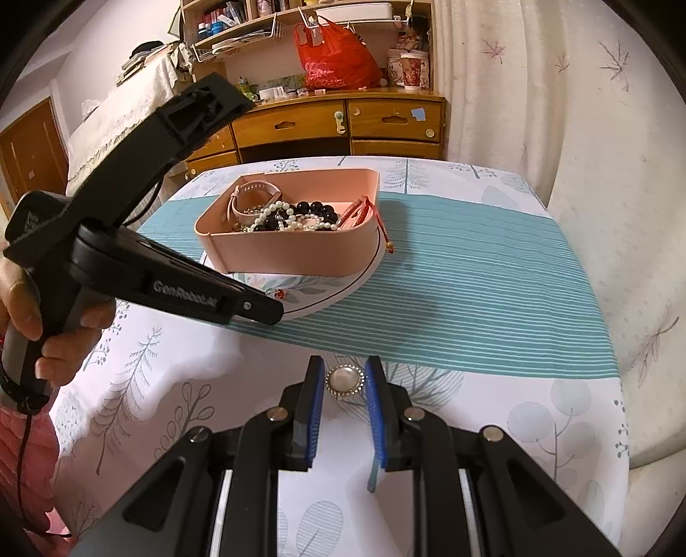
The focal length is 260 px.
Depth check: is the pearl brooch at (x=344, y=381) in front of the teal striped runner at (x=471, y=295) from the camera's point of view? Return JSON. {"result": true}
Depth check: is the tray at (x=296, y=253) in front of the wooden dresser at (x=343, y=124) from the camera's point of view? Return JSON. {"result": true}
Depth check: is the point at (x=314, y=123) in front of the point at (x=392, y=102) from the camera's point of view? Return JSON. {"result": false}
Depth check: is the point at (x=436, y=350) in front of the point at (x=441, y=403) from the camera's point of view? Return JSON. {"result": false}
